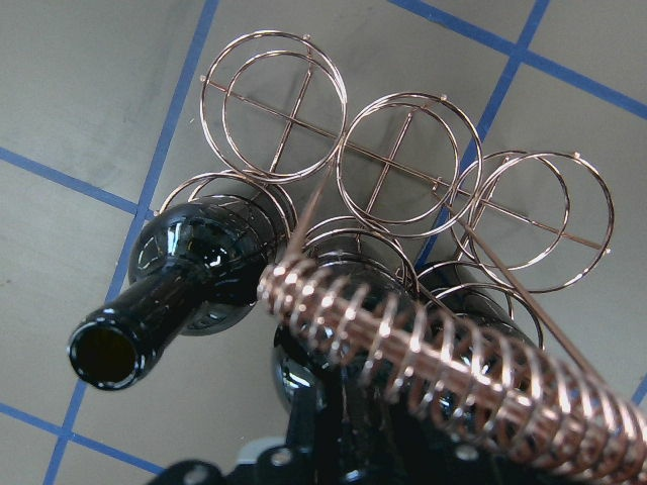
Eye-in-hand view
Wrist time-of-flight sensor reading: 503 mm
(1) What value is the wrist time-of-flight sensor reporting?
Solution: The wrist time-of-flight sensor is reporting 503 mm.
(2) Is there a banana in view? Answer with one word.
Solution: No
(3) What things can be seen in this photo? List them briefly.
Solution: Dark bottles, copper-coloured wire rack with coiled handle, grey surface with blue lines
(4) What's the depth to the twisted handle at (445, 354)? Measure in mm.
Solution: 115 mm
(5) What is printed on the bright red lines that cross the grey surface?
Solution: The lines crossing the grey surface are blue, not red, and nothing is visibly printed on them.
